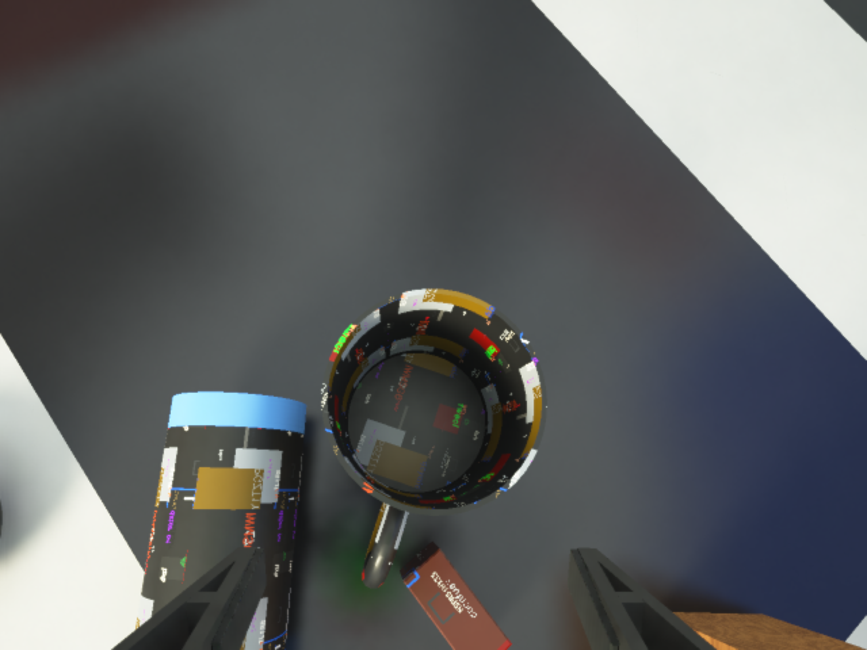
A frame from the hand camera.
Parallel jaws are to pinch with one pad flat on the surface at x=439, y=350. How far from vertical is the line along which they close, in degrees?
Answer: 86
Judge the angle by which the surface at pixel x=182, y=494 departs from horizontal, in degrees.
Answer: 25
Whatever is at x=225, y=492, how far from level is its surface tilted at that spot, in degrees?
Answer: 10
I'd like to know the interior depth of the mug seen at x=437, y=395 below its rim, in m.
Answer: 0.093
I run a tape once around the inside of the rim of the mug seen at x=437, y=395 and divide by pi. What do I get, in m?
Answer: 0.090
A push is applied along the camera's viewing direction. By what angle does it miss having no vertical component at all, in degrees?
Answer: 72
